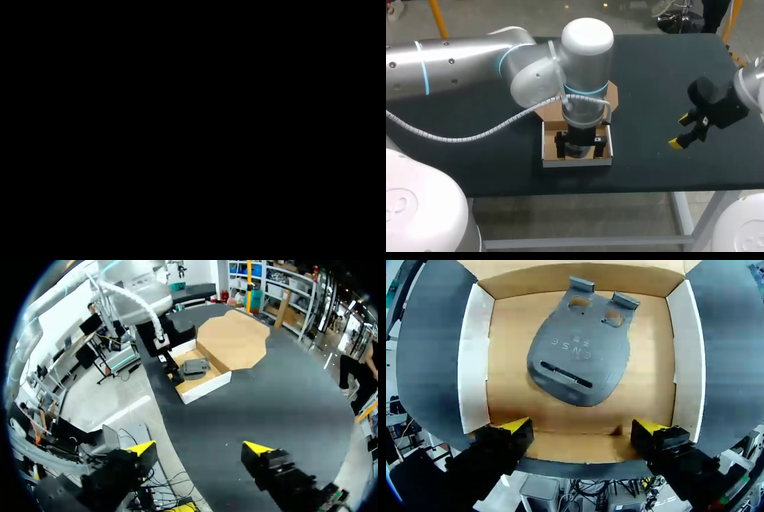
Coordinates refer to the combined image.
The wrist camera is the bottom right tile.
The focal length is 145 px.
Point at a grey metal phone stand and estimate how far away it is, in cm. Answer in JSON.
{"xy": [578, 352], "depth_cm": 10.3}
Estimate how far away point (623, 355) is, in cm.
10.4
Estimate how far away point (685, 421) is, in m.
0.09
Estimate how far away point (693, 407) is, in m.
0.08
